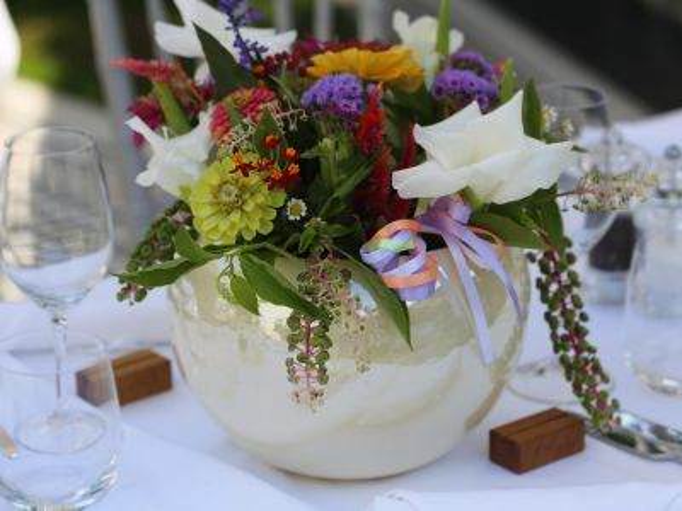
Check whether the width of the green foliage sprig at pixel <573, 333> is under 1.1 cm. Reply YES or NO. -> NO
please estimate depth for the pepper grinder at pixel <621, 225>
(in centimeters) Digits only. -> 142.7
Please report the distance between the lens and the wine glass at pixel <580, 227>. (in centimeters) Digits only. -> 130.5
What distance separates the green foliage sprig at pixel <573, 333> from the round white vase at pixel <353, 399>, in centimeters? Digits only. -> 15.5
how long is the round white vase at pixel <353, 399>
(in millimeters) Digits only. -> 188
